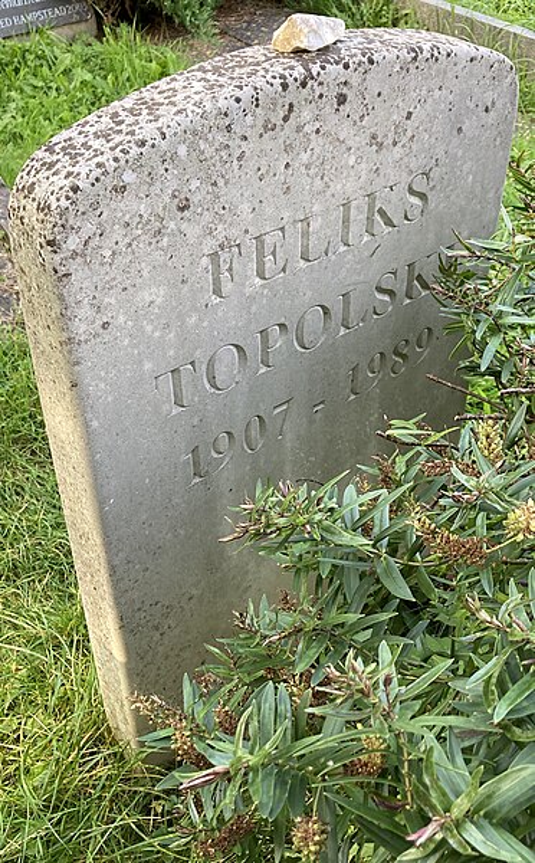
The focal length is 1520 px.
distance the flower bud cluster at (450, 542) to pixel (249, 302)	0.4 m.
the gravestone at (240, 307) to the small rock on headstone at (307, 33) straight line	0.3 m.
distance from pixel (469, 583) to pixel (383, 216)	0.5 m.
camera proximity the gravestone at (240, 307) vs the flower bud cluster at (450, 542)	The flower bud cluster.
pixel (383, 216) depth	1.8 m.
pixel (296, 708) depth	1.4 m.
